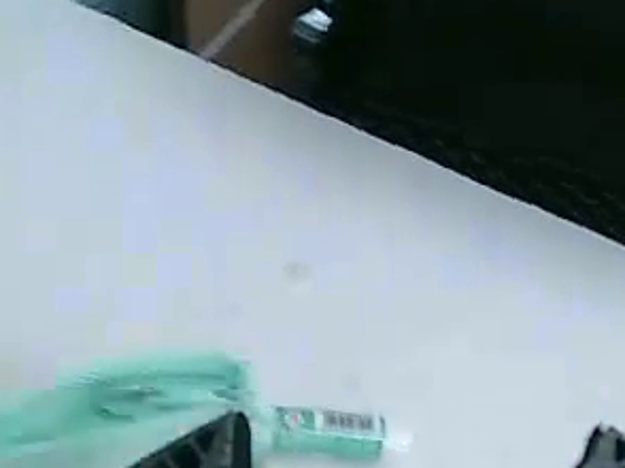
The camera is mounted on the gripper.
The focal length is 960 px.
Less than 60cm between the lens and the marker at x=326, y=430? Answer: yep
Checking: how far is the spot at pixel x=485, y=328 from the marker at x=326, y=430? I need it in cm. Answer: 11.3
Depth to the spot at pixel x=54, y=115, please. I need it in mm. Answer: 536
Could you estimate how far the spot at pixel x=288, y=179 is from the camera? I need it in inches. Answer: 20.8
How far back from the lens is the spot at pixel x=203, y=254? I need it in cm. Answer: 48.1
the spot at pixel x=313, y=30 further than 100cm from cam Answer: nope
